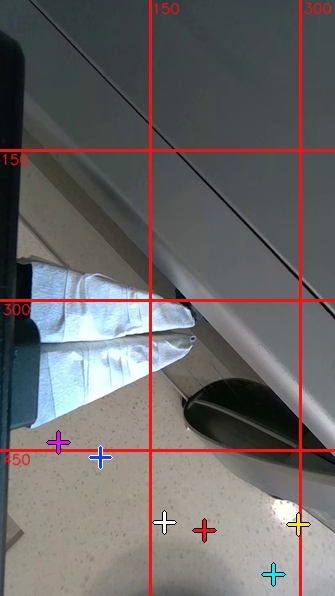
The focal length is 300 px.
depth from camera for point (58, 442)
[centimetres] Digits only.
32.5
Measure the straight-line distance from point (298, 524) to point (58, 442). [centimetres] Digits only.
29.6
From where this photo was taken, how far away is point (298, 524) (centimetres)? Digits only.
34.6
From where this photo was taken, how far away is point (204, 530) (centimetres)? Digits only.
33.0
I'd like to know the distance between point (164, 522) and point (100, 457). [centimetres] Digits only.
10.1
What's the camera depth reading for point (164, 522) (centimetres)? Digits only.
32.6
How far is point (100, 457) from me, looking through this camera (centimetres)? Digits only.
32.8
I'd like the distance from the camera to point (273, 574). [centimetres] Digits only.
33.3
